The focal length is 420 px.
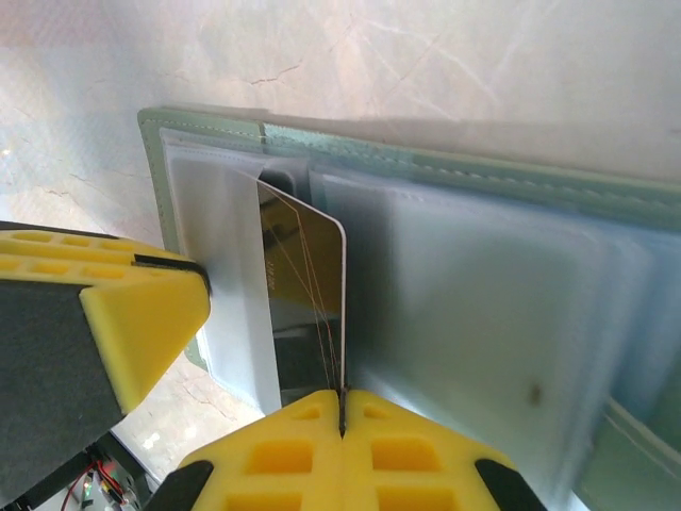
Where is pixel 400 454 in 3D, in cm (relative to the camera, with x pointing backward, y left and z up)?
(-7.1, -1.1, -3.3)

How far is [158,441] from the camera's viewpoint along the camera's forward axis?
0.930 ft

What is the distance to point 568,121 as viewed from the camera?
0.219 feet

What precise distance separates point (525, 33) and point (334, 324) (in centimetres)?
6.8

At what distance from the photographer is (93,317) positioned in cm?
9.8

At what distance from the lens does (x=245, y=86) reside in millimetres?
108

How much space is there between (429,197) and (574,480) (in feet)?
0.219

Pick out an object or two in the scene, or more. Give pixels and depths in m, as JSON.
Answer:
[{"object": "thin gold-yellow credit card", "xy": [306, 267], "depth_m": 0.102}]

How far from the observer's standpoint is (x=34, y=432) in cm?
9.9

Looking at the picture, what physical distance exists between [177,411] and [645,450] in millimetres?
224

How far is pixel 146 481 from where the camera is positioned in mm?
349

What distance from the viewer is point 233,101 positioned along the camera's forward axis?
0.369 feet

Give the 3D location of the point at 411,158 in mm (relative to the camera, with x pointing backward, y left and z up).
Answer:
(-86, -16, 20)

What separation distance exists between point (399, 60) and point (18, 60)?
195mm

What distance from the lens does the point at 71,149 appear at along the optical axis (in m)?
0.188

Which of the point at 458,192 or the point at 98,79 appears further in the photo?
the point at 98,79

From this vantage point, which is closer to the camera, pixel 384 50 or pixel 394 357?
pixel 384 50
